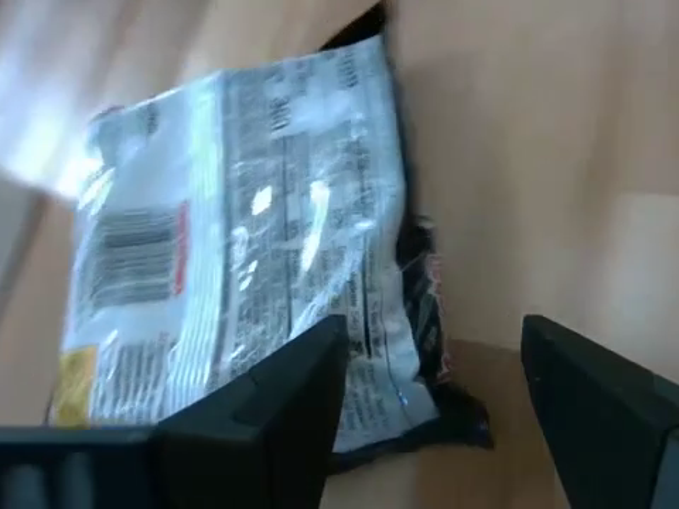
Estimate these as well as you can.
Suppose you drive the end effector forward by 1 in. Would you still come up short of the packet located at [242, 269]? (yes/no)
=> No
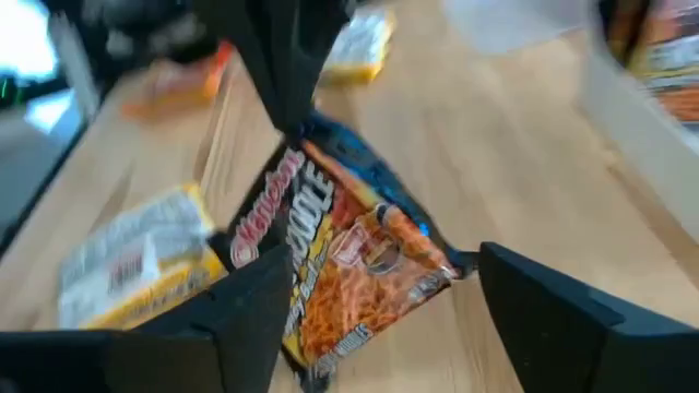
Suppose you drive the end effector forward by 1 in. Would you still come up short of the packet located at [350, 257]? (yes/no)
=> Yes
